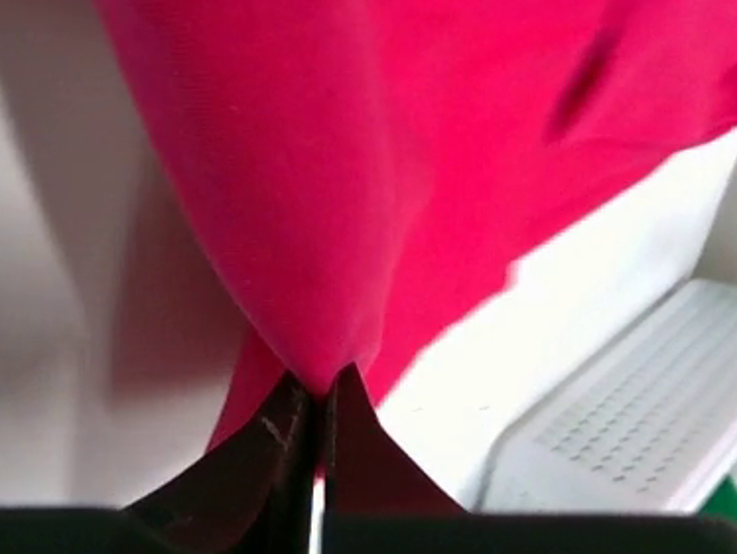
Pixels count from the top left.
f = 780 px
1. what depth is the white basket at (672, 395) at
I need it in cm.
50.0 centimeters.
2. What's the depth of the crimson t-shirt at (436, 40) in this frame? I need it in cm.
21.1 centimeters, roughly.
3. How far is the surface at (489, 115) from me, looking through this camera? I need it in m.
0.254 meters.
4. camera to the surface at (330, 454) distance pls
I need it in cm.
About 9.7 centimeters.
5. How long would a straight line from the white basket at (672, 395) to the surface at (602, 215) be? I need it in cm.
15.6 centimeters
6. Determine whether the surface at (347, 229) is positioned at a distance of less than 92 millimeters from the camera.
no
